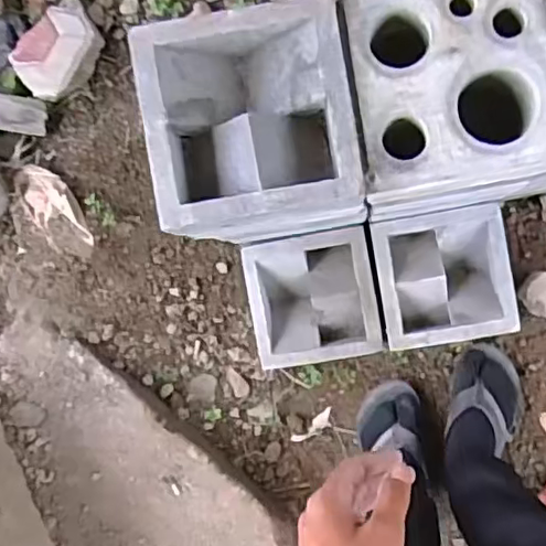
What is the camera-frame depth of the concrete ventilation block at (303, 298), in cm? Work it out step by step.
Edge pixels: (301, 235), (323, 363)
True span parallel to the image plane ≈ 21.3 cm
Span in pixels = √((323 - 301)² + (363 - 235)²) = 130 px
Focal length ≈ 660 px
Distance from the camera = focal length · true span / span in pixels = 660 · 21.3 / 130 = 108.1 cm
